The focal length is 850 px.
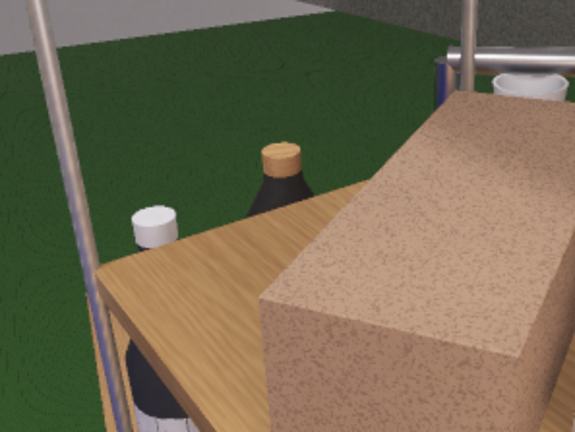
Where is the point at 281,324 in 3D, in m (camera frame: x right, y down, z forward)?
(-0.002, 0.042, 0.324)

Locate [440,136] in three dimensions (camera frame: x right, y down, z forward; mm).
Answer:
(82, -42, 450)

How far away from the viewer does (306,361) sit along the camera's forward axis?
326mm

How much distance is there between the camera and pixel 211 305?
46.7cm

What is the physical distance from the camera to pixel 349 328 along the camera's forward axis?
30.9 centimetres

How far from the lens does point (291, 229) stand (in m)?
0.538

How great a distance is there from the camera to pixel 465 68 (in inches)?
23.57

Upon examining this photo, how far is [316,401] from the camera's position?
1.096 feet

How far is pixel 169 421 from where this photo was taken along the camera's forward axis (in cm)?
62.9

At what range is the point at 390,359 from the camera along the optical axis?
306 mm

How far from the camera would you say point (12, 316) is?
2.349 metres
